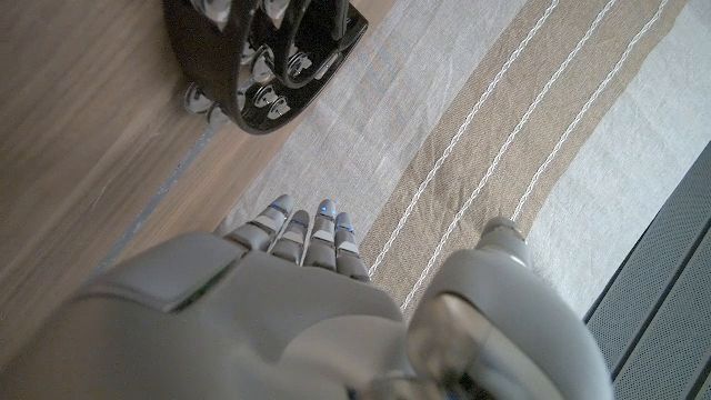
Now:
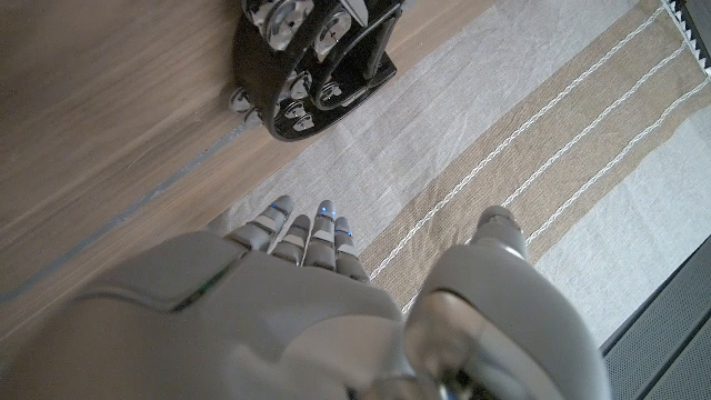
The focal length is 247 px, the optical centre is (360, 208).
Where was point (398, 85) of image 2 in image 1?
[371, 41]
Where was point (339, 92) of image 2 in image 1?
[309, 64]
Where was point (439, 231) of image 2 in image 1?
[443, 189]
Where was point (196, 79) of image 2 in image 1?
[135, 85]
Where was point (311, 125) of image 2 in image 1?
[287, 109]
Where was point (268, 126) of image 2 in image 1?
[237, 121]
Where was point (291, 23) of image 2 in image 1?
out of view
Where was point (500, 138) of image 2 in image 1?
[490, 75]
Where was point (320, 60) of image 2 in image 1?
[277, 26]
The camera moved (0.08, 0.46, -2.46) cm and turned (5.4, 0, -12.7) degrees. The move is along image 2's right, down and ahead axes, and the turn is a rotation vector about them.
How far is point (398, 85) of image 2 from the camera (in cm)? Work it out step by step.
In image 1: (371, 41)
Lens distortion: small, but non-square pixels can throw off triangulation
Depth ≈ 59.5 cm
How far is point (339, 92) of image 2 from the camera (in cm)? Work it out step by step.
In image 1: (309, 64)
Lens distortion: small, but non-square pixels can throw off triangulation
Depth ≈ 29.1 cm
